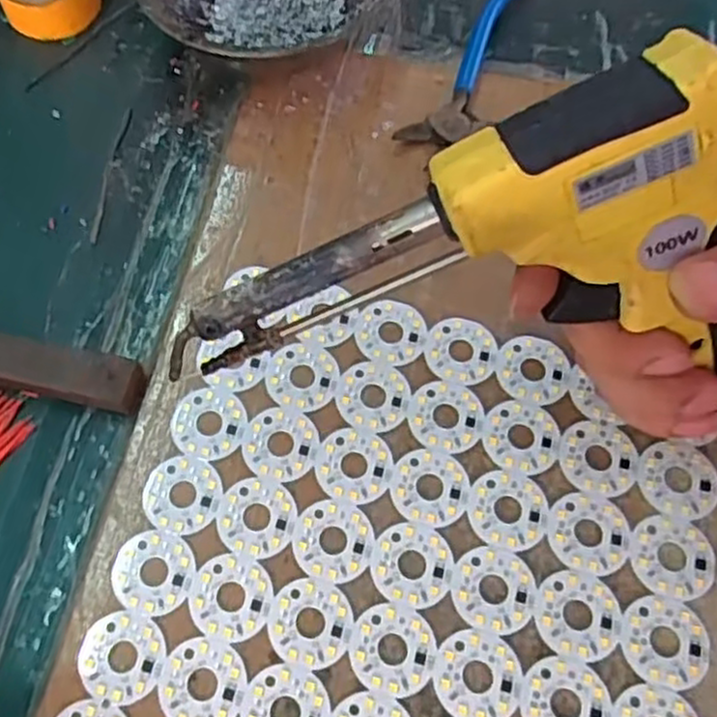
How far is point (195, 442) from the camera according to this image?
0.299 metres

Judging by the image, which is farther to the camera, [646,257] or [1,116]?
[1,116]

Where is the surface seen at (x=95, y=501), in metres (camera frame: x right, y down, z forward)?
(-0.106, 0.057, 0.291)

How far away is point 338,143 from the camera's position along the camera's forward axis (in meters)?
0.370

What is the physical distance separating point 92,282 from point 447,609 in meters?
0.208

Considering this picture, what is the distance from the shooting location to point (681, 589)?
11.33 inches

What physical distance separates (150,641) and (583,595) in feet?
0.523

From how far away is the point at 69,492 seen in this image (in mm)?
293

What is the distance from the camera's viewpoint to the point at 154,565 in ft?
0.914

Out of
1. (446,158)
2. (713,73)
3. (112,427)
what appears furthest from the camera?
(112,427)

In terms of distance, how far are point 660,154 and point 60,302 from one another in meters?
0.250

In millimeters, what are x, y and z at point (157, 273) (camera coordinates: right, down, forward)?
(-94, -39, 336)

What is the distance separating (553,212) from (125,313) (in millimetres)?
198

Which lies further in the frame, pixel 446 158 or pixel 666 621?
pixel 666 621

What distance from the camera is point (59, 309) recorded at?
1.066ft

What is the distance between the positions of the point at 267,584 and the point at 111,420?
0.095 metres

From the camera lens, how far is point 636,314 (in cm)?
25.1

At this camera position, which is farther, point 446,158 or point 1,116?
point 1,116

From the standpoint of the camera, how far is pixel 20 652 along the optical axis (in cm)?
26.8

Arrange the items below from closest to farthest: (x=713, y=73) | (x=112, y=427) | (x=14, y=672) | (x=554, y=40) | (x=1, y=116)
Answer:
(x=713, y=73) → (x=14, y=672) → (x=112, y=427) → (x=1, y=116) → (x=554, y=40)

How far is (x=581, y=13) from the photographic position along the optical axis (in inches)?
16.49

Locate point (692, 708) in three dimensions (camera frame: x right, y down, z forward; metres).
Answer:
(0.114, 0.120, 0.271)

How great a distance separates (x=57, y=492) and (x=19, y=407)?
4.1 centimetres
